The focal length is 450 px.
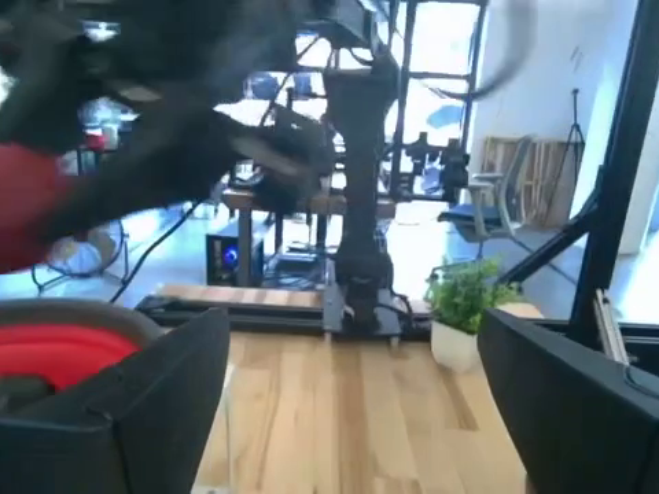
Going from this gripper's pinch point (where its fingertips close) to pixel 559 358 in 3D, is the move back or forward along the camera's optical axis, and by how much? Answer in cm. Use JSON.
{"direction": "back", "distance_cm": 3.2}

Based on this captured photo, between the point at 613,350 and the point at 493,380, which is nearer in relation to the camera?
the point at 493,380

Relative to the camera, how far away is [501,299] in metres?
0.620

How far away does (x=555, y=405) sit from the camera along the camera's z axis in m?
0.079

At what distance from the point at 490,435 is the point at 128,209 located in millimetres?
488

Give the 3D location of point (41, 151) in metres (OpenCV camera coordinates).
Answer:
(-0.124, -0.041, 0.188)

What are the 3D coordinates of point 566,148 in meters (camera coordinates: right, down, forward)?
(2.343, -0.971, 4.428)

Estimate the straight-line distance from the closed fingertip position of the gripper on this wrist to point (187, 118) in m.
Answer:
0.117

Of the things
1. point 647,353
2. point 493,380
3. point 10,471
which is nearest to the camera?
point 10,471

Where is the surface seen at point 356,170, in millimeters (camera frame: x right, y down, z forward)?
(35, -102, 599)

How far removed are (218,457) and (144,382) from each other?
444 millimetres

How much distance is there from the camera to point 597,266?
0.688 m

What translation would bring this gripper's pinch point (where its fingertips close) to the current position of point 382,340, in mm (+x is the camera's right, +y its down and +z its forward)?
(77, 132, 609)

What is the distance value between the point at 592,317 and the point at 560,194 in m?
4.321

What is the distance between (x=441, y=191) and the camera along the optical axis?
2145mm

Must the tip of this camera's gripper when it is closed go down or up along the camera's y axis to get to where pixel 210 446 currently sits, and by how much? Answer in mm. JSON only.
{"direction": "down", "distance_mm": 193}

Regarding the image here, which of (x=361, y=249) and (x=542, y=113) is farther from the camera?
(x=542, y=113)

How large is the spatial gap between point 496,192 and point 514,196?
0.179m

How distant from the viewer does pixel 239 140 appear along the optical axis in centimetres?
19.2

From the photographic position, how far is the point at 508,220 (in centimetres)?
315.5

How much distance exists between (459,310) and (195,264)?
2.891 meters

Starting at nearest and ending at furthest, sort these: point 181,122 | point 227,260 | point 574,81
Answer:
point 181,122 < point 227,260 < point 574,81

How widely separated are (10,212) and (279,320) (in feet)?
1.950

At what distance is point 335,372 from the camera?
62.1cm

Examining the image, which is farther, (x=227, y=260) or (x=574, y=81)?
(x=574, y=81)

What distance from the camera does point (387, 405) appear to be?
1.824 ft

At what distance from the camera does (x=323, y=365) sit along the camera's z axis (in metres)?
0.639
